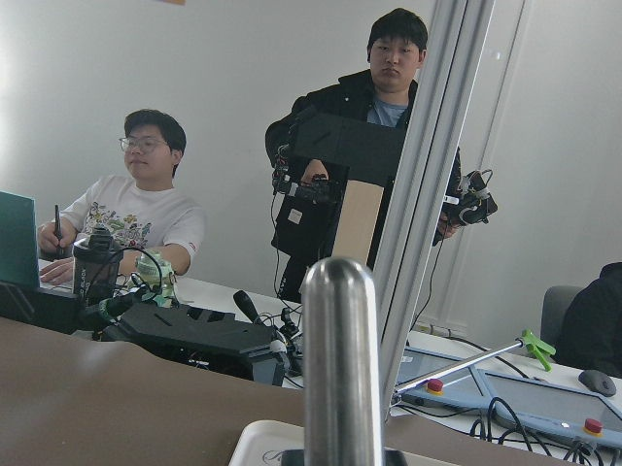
foreground pick, the spot at pixel 80,441 vs the spot at pixel 483,366: spot at pixel 80,441
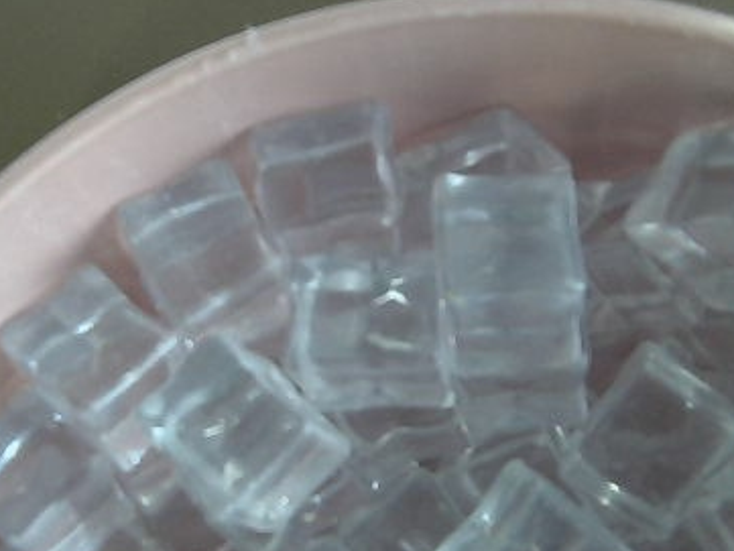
foreground pick, the spot at pixel 482,407 vs the spot at pixel 224,7: spot at pixel 482,407
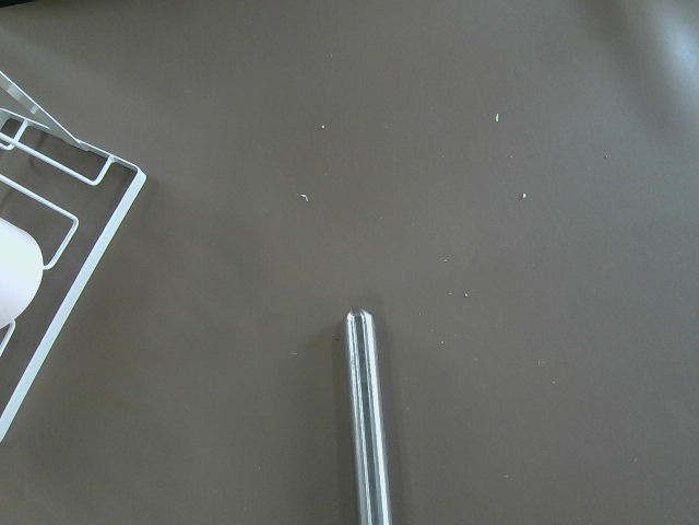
foreground pick, the spot at pixel 588,430 vs the spot at pixel 525,32: spot at pixel 588,430
